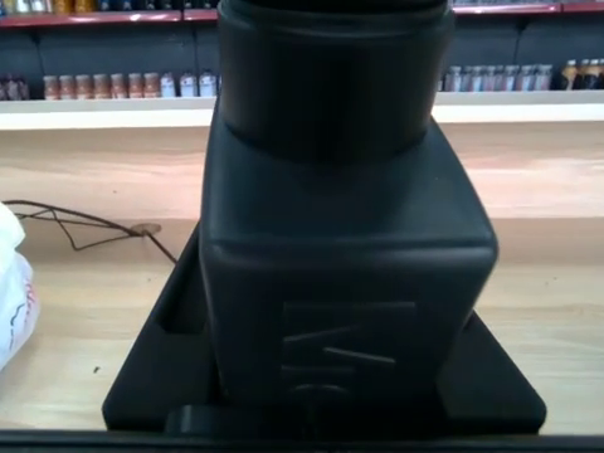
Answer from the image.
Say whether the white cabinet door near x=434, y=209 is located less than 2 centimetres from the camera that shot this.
no white cabinet door visible
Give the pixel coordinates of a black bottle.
x=335, y=252
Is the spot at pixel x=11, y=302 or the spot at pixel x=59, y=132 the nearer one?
the spot at pixel x=11, y=302
